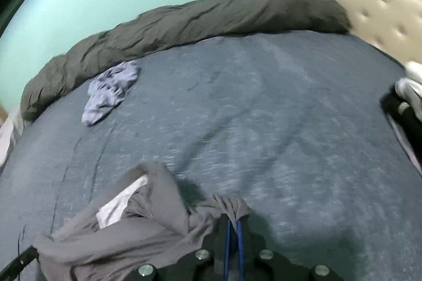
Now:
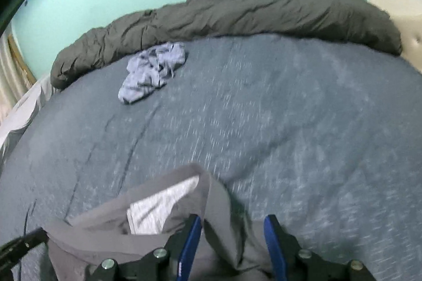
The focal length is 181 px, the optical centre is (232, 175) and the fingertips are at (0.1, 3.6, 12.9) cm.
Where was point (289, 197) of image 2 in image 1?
[223, 177]
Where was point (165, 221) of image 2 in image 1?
[122, 215]
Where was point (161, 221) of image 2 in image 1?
[120, 216]
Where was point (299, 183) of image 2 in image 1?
[233, 164]
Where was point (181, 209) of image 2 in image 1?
[133, 203]
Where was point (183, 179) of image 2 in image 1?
[135, 179]
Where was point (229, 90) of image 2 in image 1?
[174, 97]
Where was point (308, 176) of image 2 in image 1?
[241, 156]
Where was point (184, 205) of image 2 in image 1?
[135, 199]
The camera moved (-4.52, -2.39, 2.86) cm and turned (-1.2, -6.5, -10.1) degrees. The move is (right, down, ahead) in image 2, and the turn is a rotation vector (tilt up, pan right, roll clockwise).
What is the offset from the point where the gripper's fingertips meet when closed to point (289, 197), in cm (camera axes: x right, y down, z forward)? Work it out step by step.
Match in image 1: (223, 177)
Lens distortion: small
Corrected for the turn = (223, 177) rotated by (1.2, 6.5, 10.1) degrees = (244, 173)
Disparity in x = 244 - 289 = -45 px
Pixels from centre = 244 - 232 = 12 px
Depth = (focal length * move right - pixels from centre * move ahead) / disparity = (181 * (-4.52) - 12 * 2.86) / (-45) = (-818.12 - 34.32) / (-45) = -852.44 / (-45) = 18.9 cm
Right of the camera: about 6.1 cm
Down from the camera: about 2.4 cm
Offset = (right, down, depth) - fingertips = (6.1, 2.4, 18.9) - (0.1, 3.6, 12.9) = (6.0, -1.2, 6.0) cm
Would the fingertips close on that exact spot? no
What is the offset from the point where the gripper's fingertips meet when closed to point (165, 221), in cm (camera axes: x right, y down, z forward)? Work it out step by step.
Match in image 1: (122, 215)
Lens distortion: large, but it has little effect on this depth
Corrected for the turn = (122, 215) rotated by (1.2, 6.5, 10.1) degrees = (144, 192)
Disparity in y = 192 - 221 = -29 px
Pixels from centre = 192 - 175 = 17 px
Depth = (focal length * move down - pixels from centre * move ahead) / disparity = (181 * (-2.39) - 17 * 2.86) / (-29) = (-432.59 - 48.62) / (-29) = -481.21 / (-29) = 16.6 cm
Right of the camera: about -6.6 cm
Down from the camera: about 4.6 cm
Offset = (right, down, depth) - fingertips = (-6.6, 4.6, 16.6) - (0.1, 3.6, 12.9) = (-6.7, 1.0, 3.7) cm
Would the fingertips close on that exact spot? no
